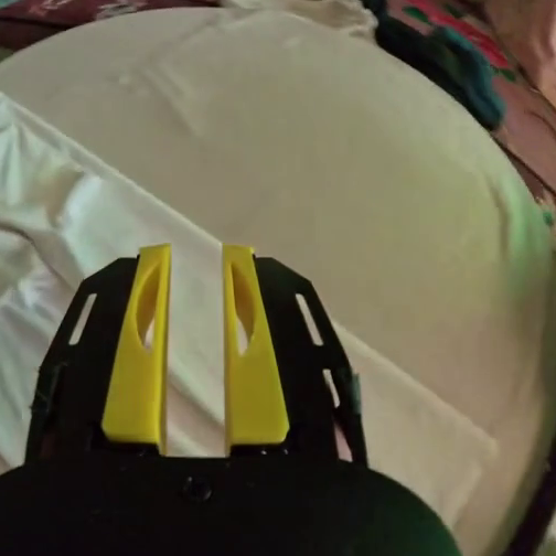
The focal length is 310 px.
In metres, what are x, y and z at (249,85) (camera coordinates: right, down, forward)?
(-0.025, -0.249, 0.357)

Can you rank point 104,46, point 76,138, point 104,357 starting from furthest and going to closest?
point 104,46
point 76,138
point 104,357

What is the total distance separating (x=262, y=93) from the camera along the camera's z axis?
14.01 inches

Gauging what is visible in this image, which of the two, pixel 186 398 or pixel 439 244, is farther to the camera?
pixel 439 244

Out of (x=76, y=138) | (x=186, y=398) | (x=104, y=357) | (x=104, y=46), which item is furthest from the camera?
(x=104, y=46)

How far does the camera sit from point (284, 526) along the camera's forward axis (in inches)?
1.72

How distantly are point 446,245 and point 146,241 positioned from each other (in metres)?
0.319

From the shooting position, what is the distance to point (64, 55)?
0.321 m

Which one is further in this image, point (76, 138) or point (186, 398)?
point (76, 138)

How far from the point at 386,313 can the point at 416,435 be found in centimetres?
11.5

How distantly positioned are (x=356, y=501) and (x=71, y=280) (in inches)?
10.45

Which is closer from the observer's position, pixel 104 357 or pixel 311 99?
pixel 104 357

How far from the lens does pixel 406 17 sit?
2.546ft

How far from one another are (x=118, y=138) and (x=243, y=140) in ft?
0.463

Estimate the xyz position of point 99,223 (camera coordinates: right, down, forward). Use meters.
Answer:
(-0.164, -0.050, 0.252)

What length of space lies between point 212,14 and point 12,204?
1.540ft

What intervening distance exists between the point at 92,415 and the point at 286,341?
52mm

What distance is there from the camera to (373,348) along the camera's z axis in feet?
0.897

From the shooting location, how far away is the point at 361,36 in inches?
19.56

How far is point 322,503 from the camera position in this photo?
4.8 cm

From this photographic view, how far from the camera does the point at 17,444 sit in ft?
0.566

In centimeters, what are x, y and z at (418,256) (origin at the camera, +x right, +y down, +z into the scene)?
(15.0, -2.0, 31.8)

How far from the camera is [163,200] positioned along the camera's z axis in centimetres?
27.4
